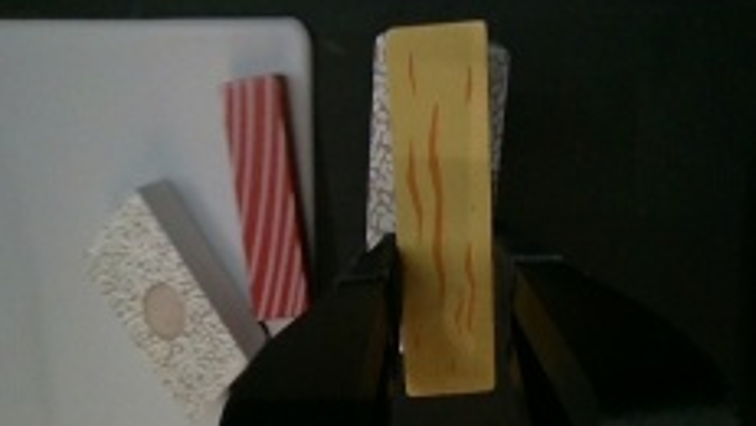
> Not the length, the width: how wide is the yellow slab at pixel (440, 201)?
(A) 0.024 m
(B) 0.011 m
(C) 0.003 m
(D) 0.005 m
A
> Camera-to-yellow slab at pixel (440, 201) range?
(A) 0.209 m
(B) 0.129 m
B
